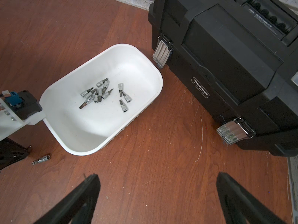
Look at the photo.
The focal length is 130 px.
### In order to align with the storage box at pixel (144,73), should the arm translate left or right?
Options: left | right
left

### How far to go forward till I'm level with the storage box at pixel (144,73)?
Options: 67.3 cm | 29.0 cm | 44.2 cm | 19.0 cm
29.0 cm

